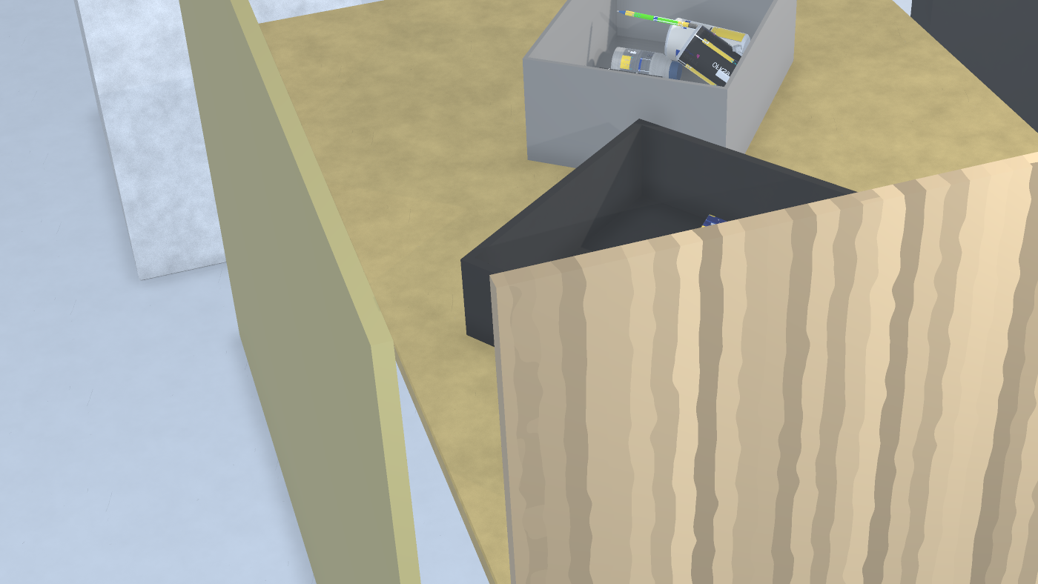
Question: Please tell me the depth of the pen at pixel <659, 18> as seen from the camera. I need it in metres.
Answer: Its depth is about 2.66 m.

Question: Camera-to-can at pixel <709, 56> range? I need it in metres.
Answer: 2.60 m or so.

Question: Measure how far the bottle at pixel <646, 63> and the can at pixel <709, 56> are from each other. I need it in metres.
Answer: Around 0.12 m, point to point.

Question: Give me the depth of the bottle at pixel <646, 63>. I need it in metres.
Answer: It's roughly 2.68 m from the lens.

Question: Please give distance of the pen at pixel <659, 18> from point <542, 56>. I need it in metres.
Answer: That's roughly 0.25 m.

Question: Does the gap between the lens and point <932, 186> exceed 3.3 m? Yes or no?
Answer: no

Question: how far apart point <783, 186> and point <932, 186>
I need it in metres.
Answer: About 0.71 m apart.

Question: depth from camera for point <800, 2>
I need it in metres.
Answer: Maybe 2.91 m.

